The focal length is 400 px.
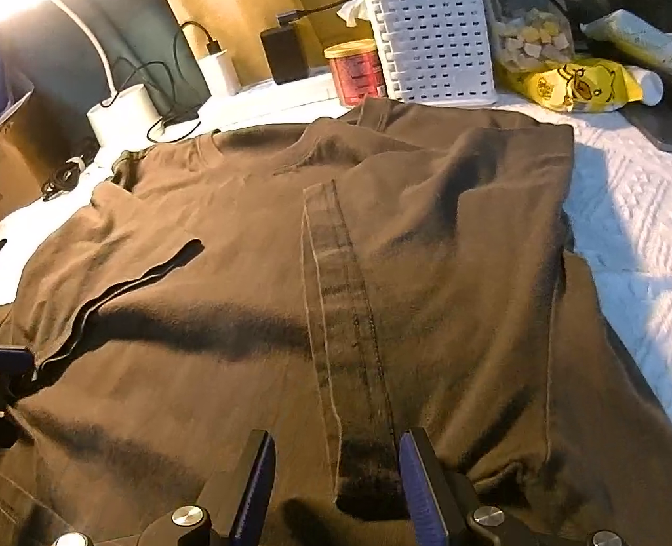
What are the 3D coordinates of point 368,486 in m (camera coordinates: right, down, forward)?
(0.011, 0.067, 0.115)

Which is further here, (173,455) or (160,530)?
(173,455)

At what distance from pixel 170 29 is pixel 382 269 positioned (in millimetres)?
455

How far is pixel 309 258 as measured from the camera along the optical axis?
0.203m

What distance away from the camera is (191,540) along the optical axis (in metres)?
0.063

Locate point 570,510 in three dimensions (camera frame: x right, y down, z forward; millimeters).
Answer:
(70, 66, 88)

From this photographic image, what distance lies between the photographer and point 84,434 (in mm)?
152

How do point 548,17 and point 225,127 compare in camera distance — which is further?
point 225,127

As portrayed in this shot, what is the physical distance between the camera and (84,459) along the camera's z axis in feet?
0.472

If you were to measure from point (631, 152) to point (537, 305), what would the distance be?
7.64 inches

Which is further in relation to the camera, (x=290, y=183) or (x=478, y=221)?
(x=290, y=183)

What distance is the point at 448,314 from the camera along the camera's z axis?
0.156 metres

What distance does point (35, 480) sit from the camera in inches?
5.47

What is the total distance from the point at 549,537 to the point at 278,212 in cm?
21.9

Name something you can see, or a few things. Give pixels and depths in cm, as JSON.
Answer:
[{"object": "yellow packet", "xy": [572, 86], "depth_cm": 25.8}, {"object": "brown T-shirt", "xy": [224, 273], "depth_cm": 21.2}, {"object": "folded-over sleeve", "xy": [349, 326], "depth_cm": 16.4}]

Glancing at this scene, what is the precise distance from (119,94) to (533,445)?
1.985 feet

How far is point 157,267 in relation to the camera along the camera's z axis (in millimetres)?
235

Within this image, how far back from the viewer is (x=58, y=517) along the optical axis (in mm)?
122
